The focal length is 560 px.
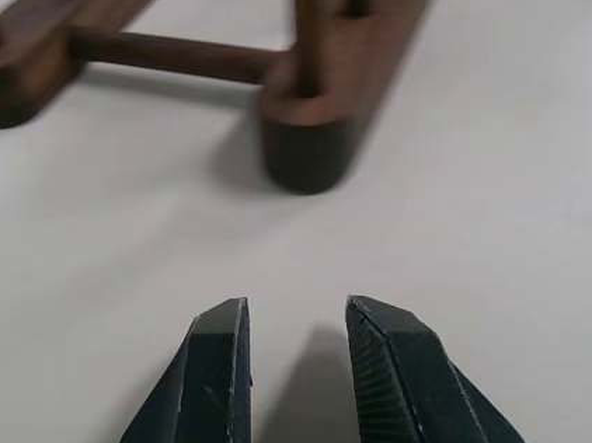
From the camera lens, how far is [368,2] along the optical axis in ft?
0.547

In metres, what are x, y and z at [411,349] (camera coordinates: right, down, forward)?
(0.016, 0.018, 0.076)

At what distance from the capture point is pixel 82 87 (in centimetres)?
19.0

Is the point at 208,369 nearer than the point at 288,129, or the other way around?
the point at 208,369

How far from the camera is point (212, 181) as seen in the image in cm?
15.2

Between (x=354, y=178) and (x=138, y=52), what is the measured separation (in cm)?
8.0

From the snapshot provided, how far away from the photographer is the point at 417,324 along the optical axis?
0.083 m

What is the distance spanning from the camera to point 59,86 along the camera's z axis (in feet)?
0.610

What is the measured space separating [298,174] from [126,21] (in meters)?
0.118

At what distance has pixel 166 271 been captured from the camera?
0.427ft

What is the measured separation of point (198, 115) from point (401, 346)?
117 mm

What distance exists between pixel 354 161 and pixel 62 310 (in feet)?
0.284

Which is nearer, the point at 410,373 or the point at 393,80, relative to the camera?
the point at 410,373

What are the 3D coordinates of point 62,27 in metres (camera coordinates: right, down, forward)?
(-0.078, -0.065, 0.183)

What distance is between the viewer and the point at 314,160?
14.2 centimetres

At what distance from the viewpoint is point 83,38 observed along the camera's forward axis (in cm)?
18.3

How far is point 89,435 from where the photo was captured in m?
0.102

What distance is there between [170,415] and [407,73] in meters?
0.152

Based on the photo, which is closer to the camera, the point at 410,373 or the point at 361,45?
the point at 410,373

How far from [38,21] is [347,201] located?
121mm

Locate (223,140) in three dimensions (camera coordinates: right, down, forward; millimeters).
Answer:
(-21, -23, 163)
